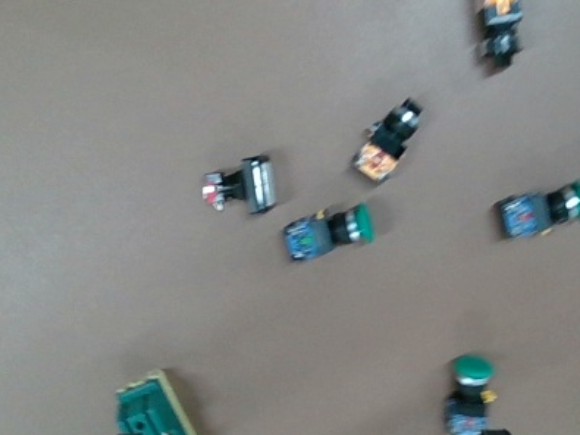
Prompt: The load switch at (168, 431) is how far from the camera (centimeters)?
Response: 55.0 centimeters

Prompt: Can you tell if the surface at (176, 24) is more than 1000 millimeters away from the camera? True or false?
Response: false

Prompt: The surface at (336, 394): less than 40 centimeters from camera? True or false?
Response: false

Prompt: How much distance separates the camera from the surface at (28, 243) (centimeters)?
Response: 57.6 centimeters

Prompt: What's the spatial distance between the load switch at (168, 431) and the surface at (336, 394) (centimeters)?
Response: 16.6 centimeters

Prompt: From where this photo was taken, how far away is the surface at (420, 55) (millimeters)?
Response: 510 millimeters

